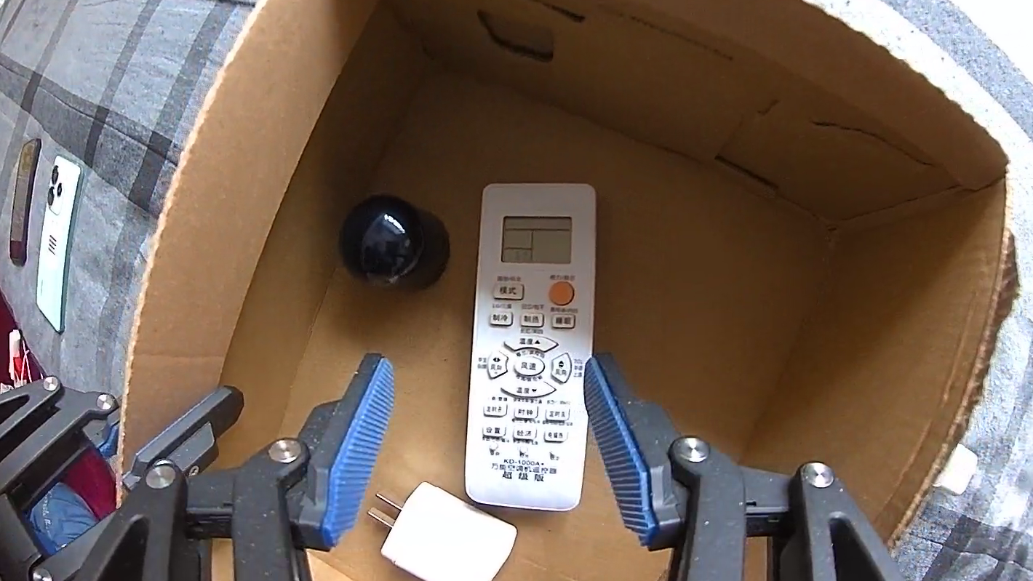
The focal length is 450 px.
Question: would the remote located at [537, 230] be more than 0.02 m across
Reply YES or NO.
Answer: YES

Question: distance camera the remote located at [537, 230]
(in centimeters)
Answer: approx. 18 cm

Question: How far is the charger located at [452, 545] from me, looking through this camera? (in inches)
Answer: approx. 6 in

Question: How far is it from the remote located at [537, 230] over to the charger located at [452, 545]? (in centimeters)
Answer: approx. 14 cm

